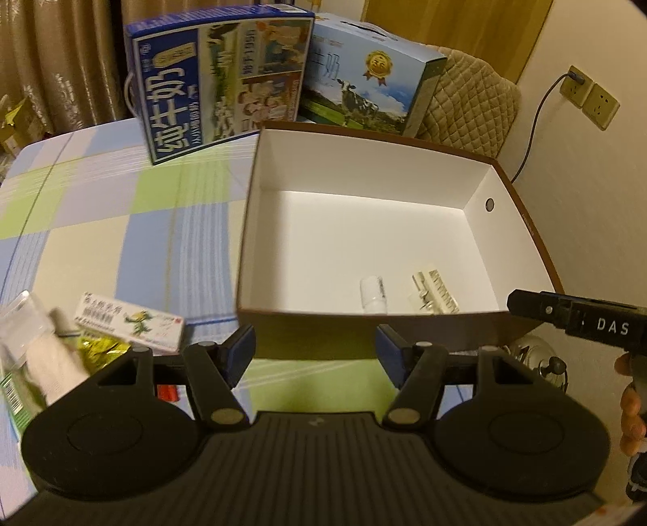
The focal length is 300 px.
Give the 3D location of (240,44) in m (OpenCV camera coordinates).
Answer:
(-0.109, -0.306, 0.346)

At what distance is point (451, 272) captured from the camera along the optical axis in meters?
0.398

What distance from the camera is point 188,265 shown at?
1.118 feet

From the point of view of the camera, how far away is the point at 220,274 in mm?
341

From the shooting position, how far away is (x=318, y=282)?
0.356m

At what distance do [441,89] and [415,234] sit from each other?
16.01 inches

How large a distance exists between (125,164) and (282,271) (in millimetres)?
337

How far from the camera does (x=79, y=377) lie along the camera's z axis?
19.2cm

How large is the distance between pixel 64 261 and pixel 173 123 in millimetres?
257

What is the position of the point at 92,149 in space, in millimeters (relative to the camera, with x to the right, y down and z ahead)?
(-425, -203, 429)

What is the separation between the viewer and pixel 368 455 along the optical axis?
0.159 feet

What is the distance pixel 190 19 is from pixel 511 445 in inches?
18.60

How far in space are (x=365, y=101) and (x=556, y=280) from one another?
40.3 cm

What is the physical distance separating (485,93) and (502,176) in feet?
1.321

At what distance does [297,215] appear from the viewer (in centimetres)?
40.9

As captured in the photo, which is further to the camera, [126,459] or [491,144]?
[491,144]

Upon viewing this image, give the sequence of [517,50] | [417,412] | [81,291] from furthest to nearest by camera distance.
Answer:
[517,50] → [81,291] → [417,412]

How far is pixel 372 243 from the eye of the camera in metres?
0.402

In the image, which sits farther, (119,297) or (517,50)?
(517,50)

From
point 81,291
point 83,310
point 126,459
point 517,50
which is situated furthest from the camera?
point 517,50

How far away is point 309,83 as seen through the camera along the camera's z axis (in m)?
0.501

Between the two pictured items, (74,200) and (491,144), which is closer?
(74,200)

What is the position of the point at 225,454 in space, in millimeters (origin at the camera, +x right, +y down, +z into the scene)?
(-18, 38, 47)
